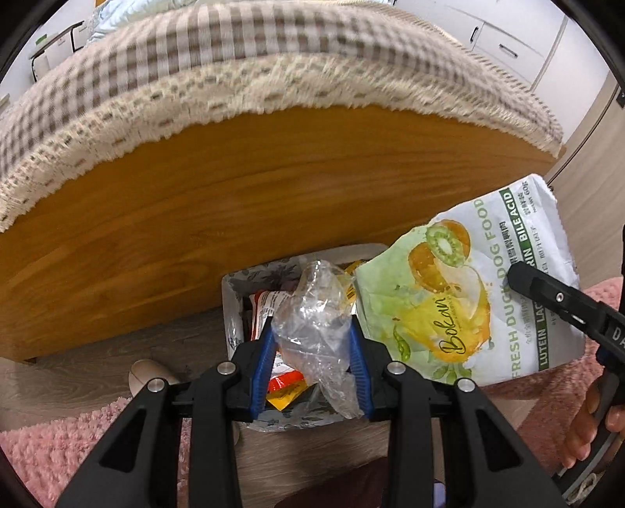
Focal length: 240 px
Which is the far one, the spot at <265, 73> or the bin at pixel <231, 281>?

bin at pixel <231, 281>

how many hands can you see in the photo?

just one

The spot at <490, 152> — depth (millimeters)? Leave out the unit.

246

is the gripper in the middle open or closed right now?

it's open

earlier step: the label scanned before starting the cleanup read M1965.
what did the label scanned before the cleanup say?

the label said M1965.

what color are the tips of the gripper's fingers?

the fingertips are blue.

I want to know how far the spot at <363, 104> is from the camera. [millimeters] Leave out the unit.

137

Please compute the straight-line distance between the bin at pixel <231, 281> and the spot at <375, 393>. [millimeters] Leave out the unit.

275

